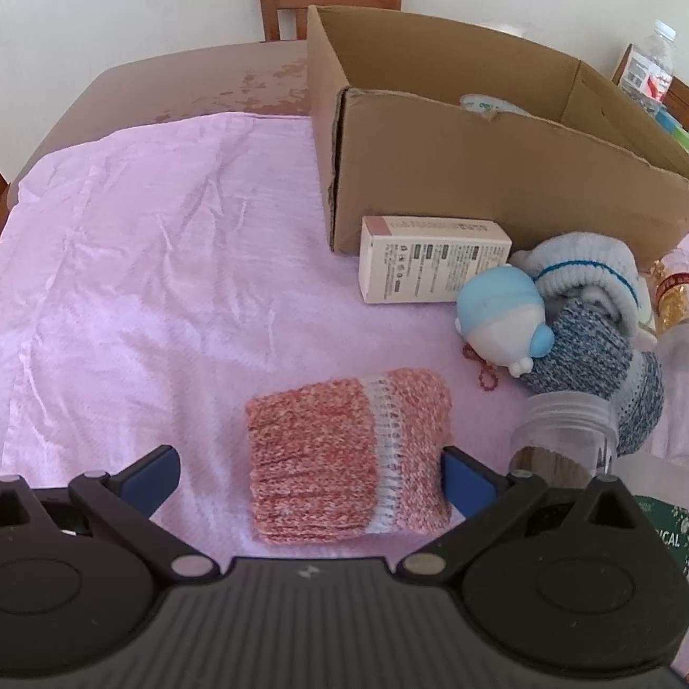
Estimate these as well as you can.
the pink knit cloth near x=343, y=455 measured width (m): 0.07
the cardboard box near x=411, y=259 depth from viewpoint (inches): 7
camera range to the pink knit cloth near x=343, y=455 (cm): 14
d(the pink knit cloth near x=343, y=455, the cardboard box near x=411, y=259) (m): 0.10
